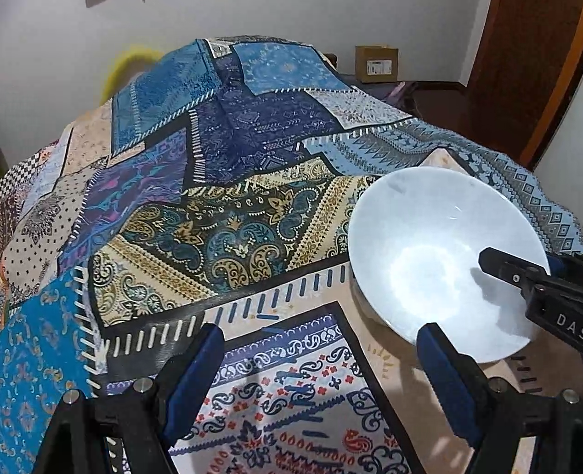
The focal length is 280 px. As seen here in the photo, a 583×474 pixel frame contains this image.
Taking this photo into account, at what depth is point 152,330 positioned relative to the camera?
0.166 m

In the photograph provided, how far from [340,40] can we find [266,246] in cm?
153.1

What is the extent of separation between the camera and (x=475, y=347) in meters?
0.131

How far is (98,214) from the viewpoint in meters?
0.322

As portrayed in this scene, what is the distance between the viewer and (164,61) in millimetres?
491

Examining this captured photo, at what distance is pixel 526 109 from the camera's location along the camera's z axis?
1.160m

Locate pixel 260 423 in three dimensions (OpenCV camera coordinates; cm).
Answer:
(-2.1, 10.5, 13.4)

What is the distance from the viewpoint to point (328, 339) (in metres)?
0.164

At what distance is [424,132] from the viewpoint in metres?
0.334

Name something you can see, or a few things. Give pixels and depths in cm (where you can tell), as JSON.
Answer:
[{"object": "wooden door", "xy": [532, 47]}, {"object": "cloth", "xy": [228, 212], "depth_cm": 20.6}, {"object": "cardboard box", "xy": [376, 63], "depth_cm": 111.6}]

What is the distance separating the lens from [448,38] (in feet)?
4.416

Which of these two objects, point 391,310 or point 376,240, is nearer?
point 391,310

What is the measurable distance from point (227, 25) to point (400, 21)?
38.66 inches

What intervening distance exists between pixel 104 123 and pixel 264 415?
65.3cm

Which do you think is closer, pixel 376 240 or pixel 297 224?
pixel 376 240

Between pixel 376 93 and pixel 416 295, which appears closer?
pixel 416 295

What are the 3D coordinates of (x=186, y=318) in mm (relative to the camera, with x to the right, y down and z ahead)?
(-71, 53, 173)

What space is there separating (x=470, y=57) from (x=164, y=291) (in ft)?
7.632
